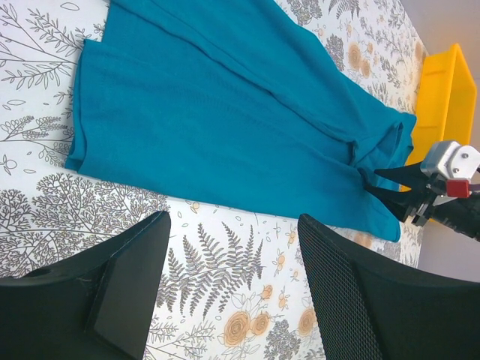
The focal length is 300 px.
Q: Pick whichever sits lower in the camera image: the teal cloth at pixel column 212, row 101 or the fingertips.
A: the fingertips
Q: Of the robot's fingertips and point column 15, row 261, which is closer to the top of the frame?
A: the robot's fingertips
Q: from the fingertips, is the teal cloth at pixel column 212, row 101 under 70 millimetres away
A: no
